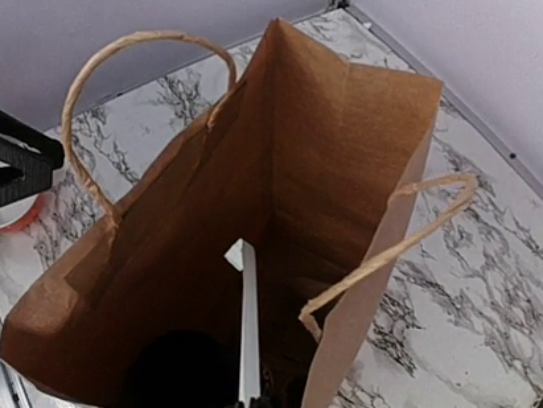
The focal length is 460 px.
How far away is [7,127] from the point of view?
0.805ft

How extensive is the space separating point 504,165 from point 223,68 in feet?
1.482

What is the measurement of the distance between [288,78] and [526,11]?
0.415 m

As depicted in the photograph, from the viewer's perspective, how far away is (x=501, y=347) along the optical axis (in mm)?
479

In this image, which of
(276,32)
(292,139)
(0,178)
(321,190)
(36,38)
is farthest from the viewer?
(36,38)

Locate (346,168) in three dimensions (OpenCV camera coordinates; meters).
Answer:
(0.059, -0.028, 0.355)

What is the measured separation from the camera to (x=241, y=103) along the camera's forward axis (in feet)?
0.893

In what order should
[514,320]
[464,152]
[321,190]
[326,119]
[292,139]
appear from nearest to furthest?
[326,119]
[292,139]
[321,190]
[514,320]
[464,152]

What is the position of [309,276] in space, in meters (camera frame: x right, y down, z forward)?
(0.043, 0.080, 0.500)

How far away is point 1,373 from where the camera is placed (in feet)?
1.444

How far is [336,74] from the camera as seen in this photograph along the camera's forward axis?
278 mm

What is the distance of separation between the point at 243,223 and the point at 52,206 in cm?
30.3

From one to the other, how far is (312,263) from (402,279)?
113 mm

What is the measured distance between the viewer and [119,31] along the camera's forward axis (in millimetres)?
626

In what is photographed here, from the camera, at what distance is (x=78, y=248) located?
0.657 feet

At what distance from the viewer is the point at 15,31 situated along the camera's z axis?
518 millimetres

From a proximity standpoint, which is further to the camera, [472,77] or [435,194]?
[472,77]

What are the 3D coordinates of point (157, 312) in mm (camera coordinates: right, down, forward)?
(-82, 79, 320)

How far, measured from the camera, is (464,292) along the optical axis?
1.687 feet

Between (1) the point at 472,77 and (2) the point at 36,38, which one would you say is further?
(1) the point at 472,77

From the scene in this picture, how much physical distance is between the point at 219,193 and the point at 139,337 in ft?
0.395

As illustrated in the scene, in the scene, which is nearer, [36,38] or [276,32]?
[276,32]

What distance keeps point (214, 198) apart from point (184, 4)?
0.472 m
